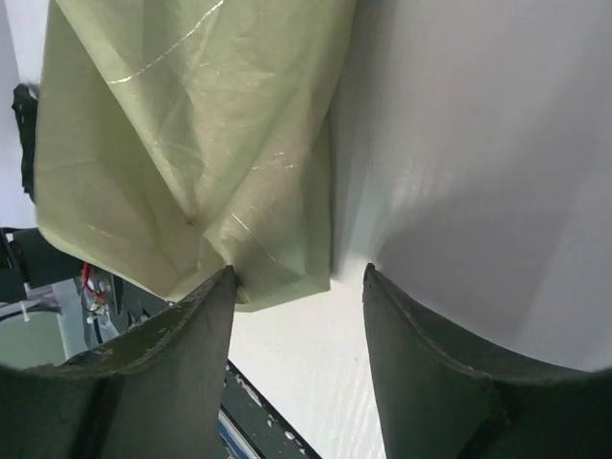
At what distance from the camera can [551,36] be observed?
93 mm

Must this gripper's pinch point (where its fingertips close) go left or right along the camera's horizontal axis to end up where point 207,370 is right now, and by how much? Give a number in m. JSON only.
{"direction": "left", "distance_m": 0.021}

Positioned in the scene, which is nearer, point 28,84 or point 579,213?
point 579,213

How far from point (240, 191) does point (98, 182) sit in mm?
68

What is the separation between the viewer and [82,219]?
0.549 feet

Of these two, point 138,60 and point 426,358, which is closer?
point 426,358

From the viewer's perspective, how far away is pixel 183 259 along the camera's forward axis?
18.0 cm

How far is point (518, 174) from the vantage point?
0.105 metres

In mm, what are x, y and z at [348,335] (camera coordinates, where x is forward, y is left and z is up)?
(170, -17, -43)

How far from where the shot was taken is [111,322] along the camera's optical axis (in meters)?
0.453

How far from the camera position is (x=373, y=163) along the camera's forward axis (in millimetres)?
139

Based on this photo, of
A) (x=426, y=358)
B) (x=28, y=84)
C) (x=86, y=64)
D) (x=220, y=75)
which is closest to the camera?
(x=426, y=358)

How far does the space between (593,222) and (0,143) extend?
76.0cm

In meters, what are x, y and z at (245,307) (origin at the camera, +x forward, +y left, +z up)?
(0.166, 0.025, -0.031)

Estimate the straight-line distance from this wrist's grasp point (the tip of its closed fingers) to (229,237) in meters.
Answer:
0.029

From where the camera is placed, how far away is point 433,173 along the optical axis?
0.405 ft

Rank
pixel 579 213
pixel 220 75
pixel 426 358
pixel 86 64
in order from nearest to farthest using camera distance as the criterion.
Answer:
pixel 426 358 → pixel 579 213 → pixel 220 75 → pixel 86 64

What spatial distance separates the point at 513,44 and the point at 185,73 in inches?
3.98

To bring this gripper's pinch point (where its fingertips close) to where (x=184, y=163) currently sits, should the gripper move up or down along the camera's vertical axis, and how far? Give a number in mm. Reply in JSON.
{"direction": "up", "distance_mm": 42}

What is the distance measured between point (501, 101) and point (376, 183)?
1.87 inches

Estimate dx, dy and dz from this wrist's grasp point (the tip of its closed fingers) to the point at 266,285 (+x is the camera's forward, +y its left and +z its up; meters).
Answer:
(0.007, 0.012, -0.004)

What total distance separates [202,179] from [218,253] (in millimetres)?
30

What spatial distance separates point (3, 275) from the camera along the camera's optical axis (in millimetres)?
376

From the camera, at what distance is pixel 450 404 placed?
6.1 cm

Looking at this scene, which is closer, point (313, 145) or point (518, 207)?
point (518, 207)

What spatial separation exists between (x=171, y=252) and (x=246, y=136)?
0.225 ft

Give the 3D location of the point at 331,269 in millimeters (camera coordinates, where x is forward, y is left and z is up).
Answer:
(168, -10, -16)
